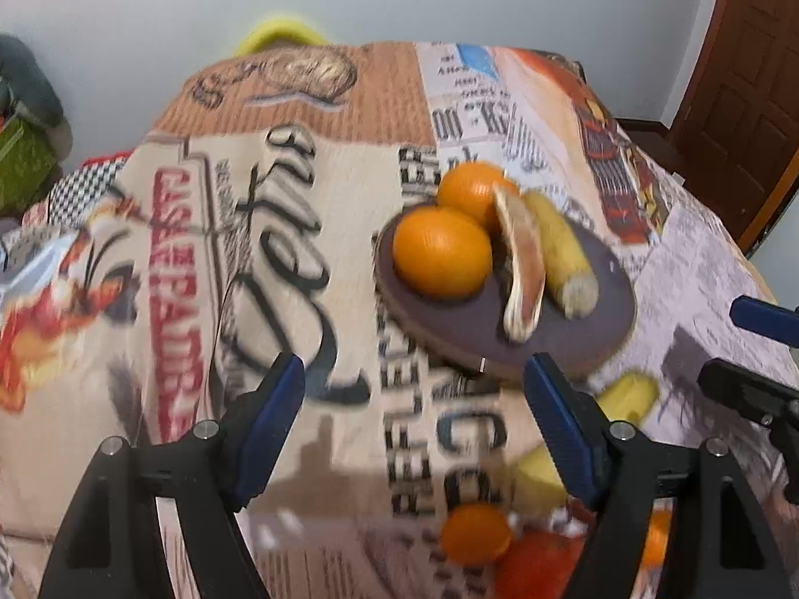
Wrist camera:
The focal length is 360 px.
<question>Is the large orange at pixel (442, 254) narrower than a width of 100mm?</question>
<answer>Yes.</answer>
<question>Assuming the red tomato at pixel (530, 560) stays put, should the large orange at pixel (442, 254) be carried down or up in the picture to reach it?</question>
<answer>Down.</answer>
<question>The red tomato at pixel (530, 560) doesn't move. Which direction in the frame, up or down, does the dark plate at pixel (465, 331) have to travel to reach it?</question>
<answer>Down.</answer>
